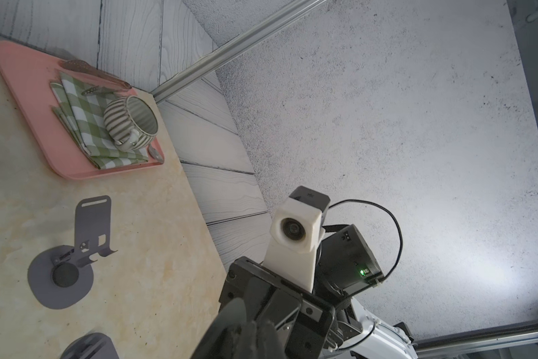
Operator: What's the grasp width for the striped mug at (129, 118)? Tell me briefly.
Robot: The breadth of the striped mug at (129, 118) is about 11 centimetres.
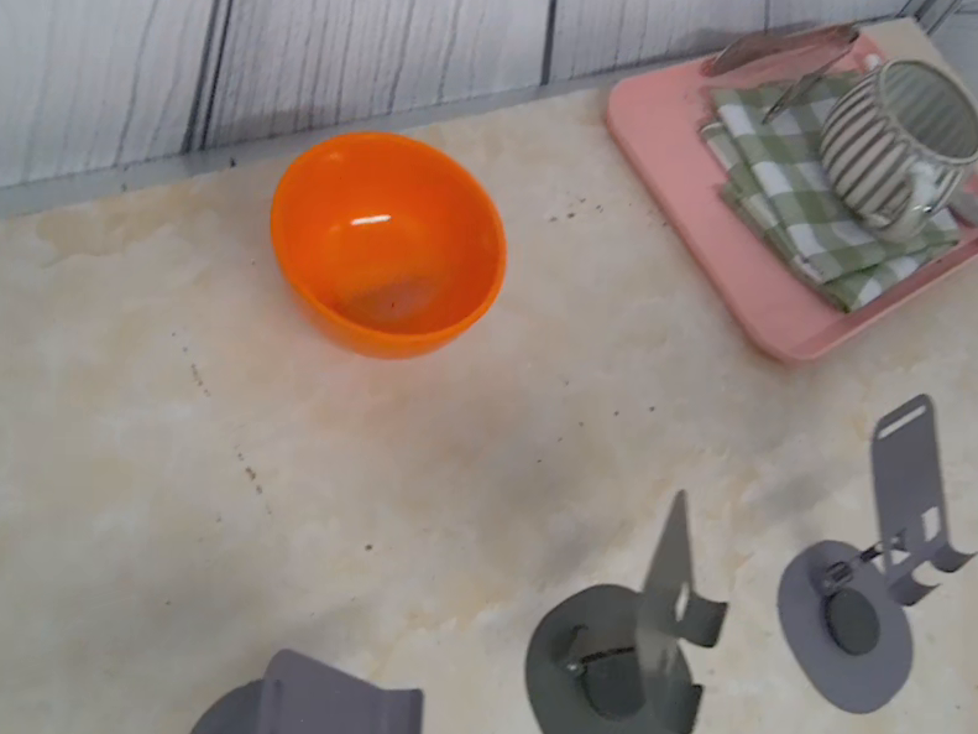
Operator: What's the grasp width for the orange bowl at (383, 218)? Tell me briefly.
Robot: The breadth of the orange bowl at (383, 218) is about 10 centimetres.
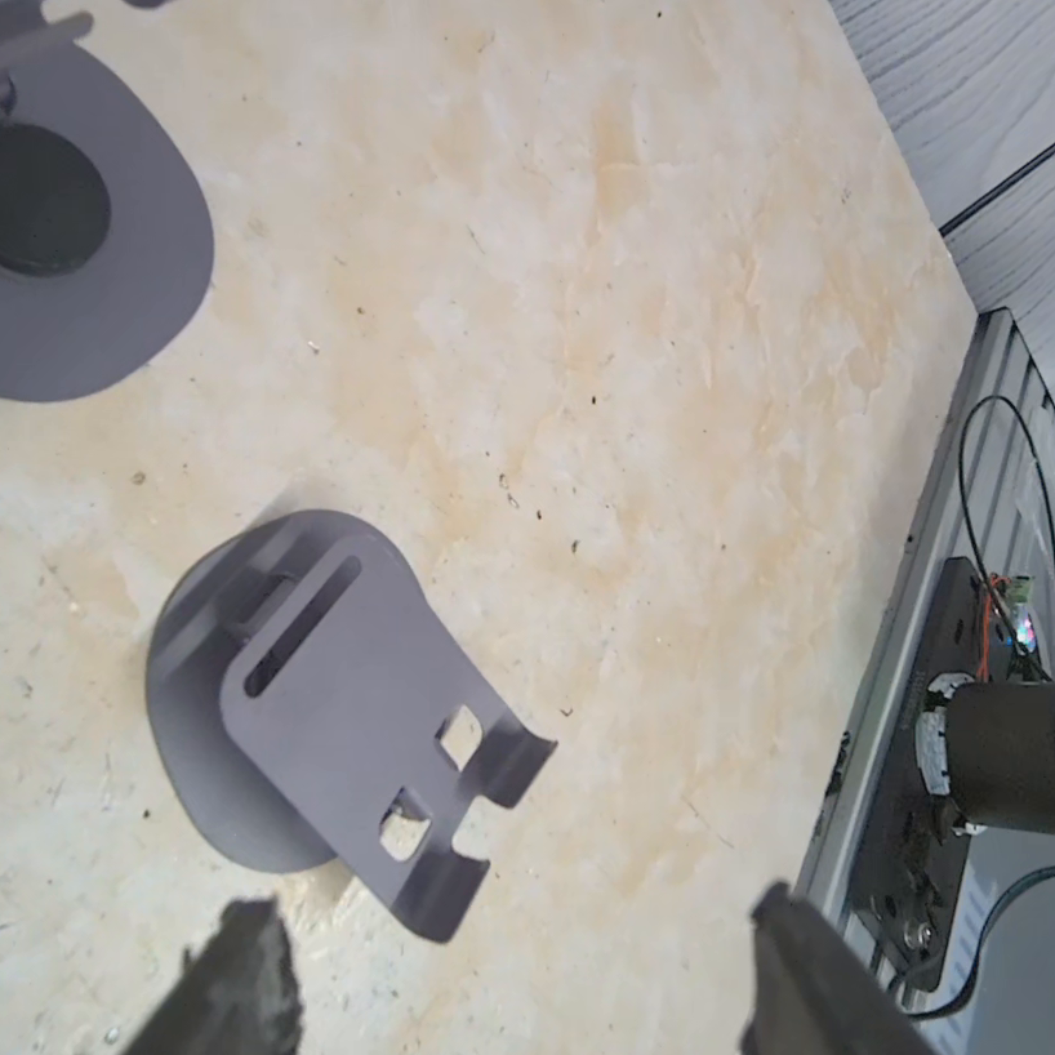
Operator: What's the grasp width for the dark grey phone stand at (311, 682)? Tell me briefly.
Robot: The breadth of the dark grey phone stand at (311, 682) is about 11 centimetres.
